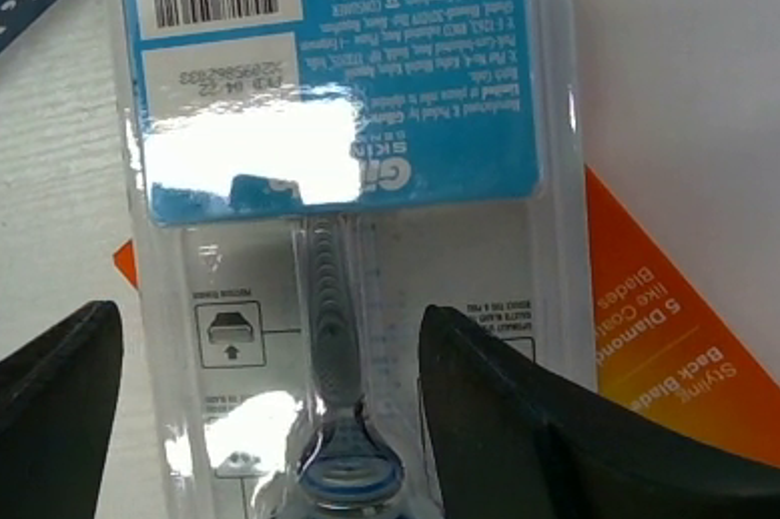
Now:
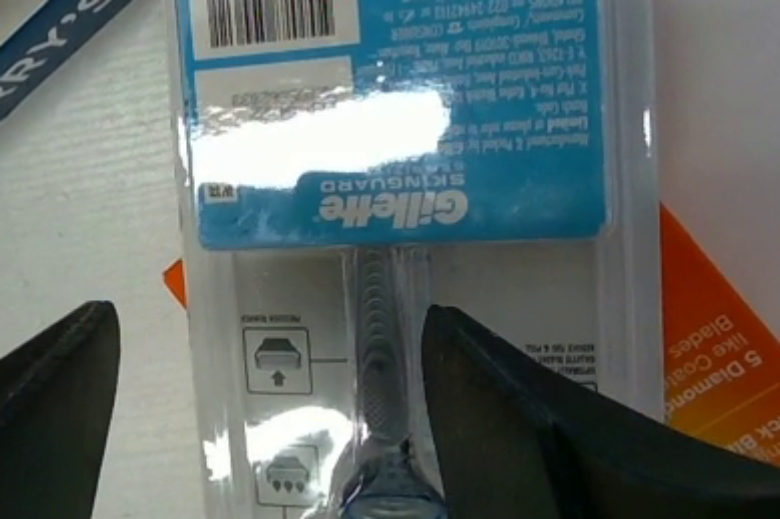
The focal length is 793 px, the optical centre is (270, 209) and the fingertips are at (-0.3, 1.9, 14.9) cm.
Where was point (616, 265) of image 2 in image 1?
[548, 225]
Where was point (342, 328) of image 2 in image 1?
[294, 298]
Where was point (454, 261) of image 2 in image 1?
[397, 227]
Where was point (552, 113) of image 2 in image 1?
[485, 81]
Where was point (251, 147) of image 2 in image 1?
[200, 123]
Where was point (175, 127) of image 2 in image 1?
[120, 110]
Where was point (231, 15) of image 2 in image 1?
out of view
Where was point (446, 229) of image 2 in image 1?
[390, 195]
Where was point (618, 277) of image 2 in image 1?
[550, 237]
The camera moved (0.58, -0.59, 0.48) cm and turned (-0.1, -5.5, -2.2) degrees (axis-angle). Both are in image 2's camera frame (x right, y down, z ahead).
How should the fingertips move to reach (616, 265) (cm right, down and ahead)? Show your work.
In image 1: (548, 225)
Lens distortion: small
Corrected for the turn = (548, 225) rotated by (0.1, 5.5, 2.2) degrees = (636, 237)
Shift in y = 237 - 265 = -28 px
Pixels from centre = 237 - 209 = 28 px
Depth = (focal length · move down - pixels from centre · move ahead) / shift = (793 · (-0.59) - 28 · 0.48) / (-28) = (-467.87 - 13.44) / (-28) = -481.31 / (-28) = 17.2 cm
Right of the camera = (x - centre x) · depth / focal length = (616 - 270) · 17.2 / 793 = 7.5 cm
Down from the camera = (y - centre y) · depth / focal length = (265 - 209) · 17.2 / 793 = 1.2 cm
Offset = (right, down, depth) - fingertips = (7.5, 1.2, 17.2) - (-0.3, 1.9, 14.9) = (7.8, -0.7, 2.3) cm
Between the fingers? no
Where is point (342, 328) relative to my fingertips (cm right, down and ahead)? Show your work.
In image 1: (294, 298)
Lens distortion: small
Corrected for the turn = (294, 298) rotated by (0.1, 5.5, 2.2) degrees = (367, 300)
Shift in y = 300 - 328 = -28 px
Pixels from centre = 300 - 209 = 91 px
Depth = (focal length · move down - pixels from centre · move ahead) / shift = (793 · (-0.59) - 91 · 0.48) / (-28) = (-467.87 - 43.68) / (-28) = -511.55 / (-28) = 18.3 cm
Right of the camera = (x - centre x) · depth / focal length = (342 - 270) · 18.3 / 793 = 1.7 cm
Down from the camera = (y - centre y) · depth / focal length = (328 - 209) · 18.3 / 793 = 2.7 cm
Offset = (right, down, depth) - fingertips = (1.7, 2.7, 18.3) - (-0.3, 1.9, 14.9) = (2.0, 0.8, 3.4) cm
Between the fingers? no
